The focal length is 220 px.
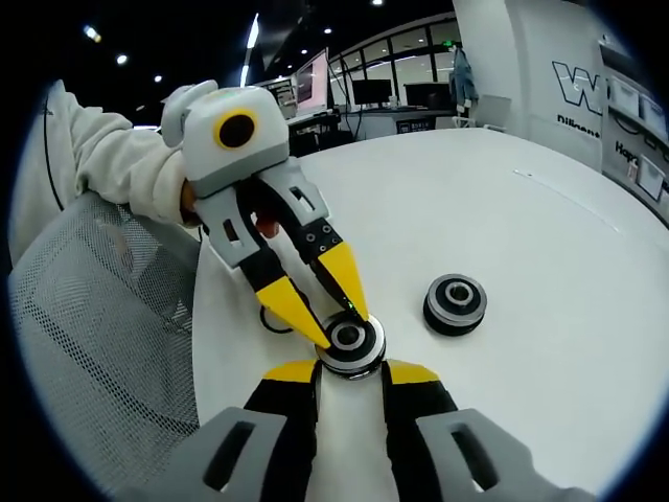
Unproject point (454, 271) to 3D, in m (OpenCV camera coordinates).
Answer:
(0.092, 0.012, 0.171)

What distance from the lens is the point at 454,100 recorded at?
5.668ft

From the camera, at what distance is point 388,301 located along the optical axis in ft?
0.53

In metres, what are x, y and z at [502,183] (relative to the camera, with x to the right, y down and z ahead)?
(0.268, -0.125, 0.293)

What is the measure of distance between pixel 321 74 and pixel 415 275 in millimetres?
759

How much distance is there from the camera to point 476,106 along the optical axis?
5.187 ft

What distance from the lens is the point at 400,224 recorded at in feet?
0.78

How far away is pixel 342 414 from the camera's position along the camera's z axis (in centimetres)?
10.1

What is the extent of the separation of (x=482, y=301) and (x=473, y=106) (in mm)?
2515

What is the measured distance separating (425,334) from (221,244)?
0.464 ft

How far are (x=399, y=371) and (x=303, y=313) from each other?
0.191 ft

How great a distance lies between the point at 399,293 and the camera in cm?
16.5

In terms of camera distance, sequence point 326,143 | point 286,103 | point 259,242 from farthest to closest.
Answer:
point 286,103, point 326,143, point 259,242

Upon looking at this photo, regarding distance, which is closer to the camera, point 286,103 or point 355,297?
point 355,297

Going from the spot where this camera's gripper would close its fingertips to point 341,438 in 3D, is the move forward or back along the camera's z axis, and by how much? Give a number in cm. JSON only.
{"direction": "back", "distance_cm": 3.6}

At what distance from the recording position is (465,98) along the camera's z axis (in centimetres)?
157.5

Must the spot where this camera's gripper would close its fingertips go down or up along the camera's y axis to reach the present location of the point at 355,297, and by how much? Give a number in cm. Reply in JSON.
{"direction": "up", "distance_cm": 3.8}

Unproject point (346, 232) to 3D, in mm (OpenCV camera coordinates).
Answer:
(2, -26, 240)

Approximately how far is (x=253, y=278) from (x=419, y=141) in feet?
2.05

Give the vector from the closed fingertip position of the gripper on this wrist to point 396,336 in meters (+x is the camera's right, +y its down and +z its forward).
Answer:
(0.030, -0.010, 0.011)

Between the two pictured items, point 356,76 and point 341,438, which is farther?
point 356,76

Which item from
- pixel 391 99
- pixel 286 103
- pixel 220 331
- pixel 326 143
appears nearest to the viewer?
pixel 220 331

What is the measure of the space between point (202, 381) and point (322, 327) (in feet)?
0.36

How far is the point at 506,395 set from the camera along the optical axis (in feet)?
0.28

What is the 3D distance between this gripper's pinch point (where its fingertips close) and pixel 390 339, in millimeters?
29

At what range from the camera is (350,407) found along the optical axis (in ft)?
0.34

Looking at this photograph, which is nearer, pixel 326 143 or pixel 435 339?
pixel 435 339
